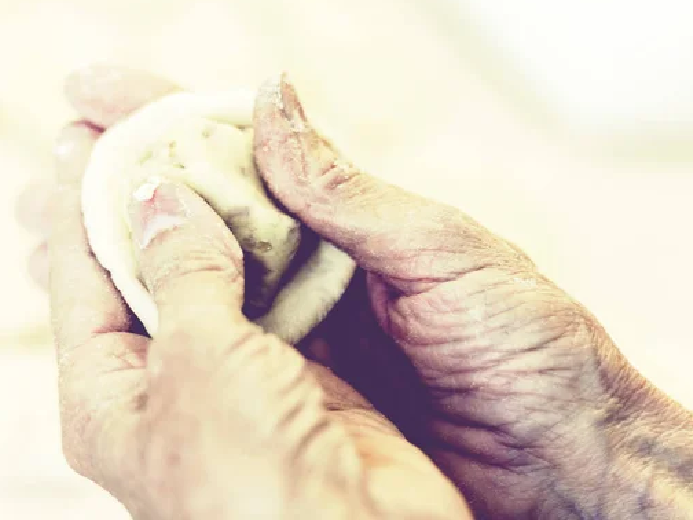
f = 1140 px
**what is distance of the dough at <228, 189> to the camera
In millimeters, please. Number only.**
272

**Grasp planning: width of the dough at <228, 189>? In millimeters, please. Number only.**
70

